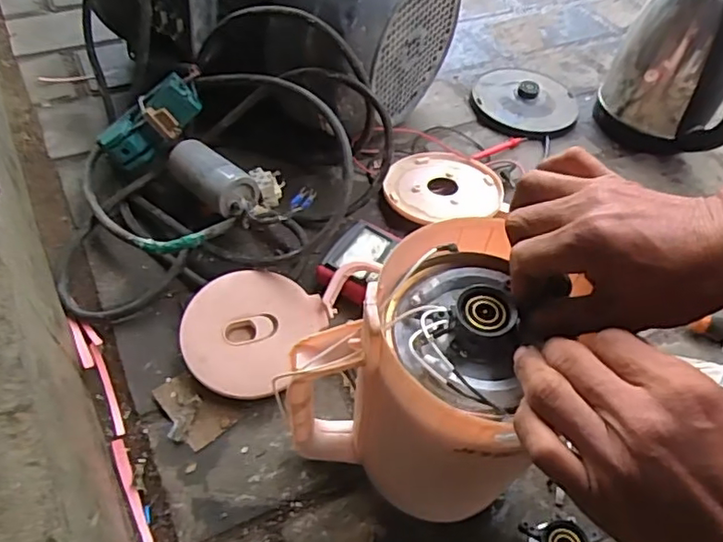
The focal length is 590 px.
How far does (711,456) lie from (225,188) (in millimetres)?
477

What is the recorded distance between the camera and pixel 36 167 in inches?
28.43

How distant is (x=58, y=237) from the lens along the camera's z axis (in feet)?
2.141

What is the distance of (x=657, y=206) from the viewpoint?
312mm

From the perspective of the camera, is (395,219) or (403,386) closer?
(403,386)

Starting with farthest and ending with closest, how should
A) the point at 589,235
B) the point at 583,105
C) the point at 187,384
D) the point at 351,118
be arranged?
the point at 583,105
the point at 351,118
the point at 187,384
the point at 589,235

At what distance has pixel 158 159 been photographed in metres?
0.661

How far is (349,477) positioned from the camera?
1.630 feet

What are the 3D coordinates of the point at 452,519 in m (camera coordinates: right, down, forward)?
(0.073, 0.200, 0.471)

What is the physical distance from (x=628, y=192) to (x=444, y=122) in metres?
0.531

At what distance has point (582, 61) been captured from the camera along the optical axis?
0.960m

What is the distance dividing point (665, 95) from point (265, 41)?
0.556 metres

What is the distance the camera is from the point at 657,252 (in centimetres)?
29.4

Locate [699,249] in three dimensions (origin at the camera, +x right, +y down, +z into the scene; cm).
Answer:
(16.9, -1.1, 29.3)

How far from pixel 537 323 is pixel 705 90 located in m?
0.589

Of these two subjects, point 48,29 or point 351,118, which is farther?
point 48,29

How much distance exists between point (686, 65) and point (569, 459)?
28.17 inches

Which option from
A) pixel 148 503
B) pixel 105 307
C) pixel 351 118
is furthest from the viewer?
pixel 351 118

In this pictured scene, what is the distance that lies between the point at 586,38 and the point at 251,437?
2.949 feet

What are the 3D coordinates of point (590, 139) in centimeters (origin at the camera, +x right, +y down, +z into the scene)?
(32.1, -18.4, 82.1)

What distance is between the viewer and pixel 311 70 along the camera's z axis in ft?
2.051

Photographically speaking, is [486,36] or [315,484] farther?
[486,36]

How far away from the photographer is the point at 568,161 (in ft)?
1.180
